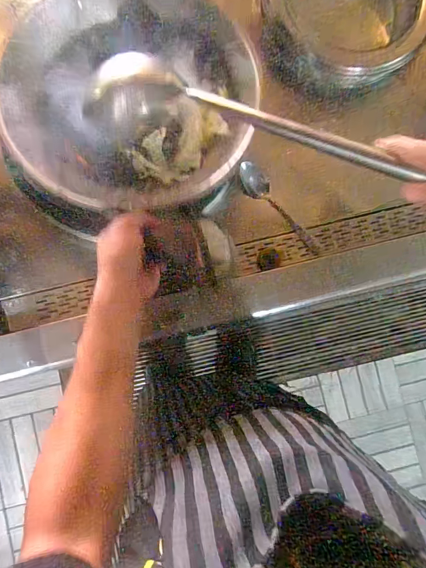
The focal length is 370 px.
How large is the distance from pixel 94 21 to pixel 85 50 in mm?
48

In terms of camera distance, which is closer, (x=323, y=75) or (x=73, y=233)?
(x=73, y=233)

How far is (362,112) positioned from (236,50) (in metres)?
0.329

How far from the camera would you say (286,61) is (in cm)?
72.6

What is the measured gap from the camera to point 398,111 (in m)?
0.746

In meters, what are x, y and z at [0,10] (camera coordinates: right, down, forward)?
(-0.372, -0.475, 0.655)

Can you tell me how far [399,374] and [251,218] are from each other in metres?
1.095

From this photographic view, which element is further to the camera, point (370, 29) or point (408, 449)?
point (408, 449)

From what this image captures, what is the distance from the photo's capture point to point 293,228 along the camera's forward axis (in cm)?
67.2

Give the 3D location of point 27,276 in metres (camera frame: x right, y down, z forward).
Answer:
(-0.309, -0.011, 0.601)

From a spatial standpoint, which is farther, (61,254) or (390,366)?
(390,366)

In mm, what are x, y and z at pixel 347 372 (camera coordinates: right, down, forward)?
(498, 336, 1431)

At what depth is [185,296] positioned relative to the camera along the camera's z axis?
18.54 inches

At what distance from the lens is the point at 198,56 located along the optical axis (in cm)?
55.5

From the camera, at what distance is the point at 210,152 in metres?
0.568

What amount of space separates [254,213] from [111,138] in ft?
0.881

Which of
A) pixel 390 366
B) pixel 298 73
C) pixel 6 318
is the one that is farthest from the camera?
pixel 390 366

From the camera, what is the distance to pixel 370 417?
1426 mm

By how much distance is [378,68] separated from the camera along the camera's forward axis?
0.736m

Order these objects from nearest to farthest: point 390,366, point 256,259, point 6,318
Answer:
point 6,318 < point 256,259 < point 390,366

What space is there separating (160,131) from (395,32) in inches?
20.10

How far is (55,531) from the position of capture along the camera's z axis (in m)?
0.305

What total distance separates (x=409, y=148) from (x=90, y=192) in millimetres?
365
